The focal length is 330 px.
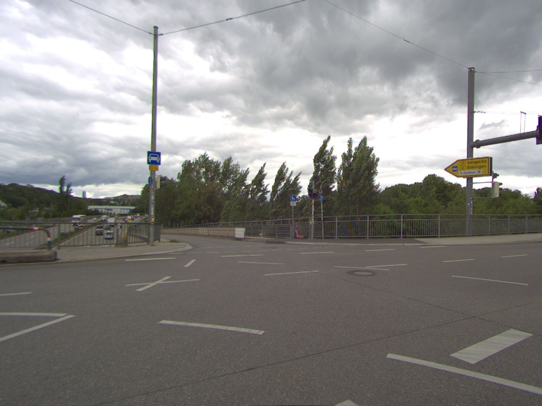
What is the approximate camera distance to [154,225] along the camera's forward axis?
1743 cm

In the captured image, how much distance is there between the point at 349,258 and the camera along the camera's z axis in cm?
1058

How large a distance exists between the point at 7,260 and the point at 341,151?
17183mm

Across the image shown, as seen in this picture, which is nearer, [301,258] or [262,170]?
[301,258]

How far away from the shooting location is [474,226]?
23.9 m

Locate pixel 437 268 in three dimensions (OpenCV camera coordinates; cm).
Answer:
(444, 168, 858)

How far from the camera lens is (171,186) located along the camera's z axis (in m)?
78.5

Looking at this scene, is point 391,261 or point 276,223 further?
point 276,223

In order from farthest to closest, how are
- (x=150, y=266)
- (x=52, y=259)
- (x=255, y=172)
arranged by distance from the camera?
(x=255, y=172), (x=52, y=259), (x=150, y=266)

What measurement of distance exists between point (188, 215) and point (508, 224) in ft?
169

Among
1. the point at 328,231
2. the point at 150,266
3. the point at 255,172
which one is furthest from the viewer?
the point at 255,172

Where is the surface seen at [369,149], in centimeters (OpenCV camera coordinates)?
(619, -326, 2066)

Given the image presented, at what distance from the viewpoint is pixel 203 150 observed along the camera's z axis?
247 feet

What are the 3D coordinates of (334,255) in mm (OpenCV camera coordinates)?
(2245, 1776, 11653)

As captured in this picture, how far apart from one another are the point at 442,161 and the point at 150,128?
18.1m

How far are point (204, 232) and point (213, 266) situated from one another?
27.0 m

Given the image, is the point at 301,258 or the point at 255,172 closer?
the point at 301,258

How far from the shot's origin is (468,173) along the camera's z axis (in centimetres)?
1988

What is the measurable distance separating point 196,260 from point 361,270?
503 centimetres

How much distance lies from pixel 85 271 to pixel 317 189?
17428 mm

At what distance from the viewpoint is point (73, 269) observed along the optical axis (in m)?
9.03

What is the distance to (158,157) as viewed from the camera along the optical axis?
16.1m

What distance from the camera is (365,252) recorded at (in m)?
12.2
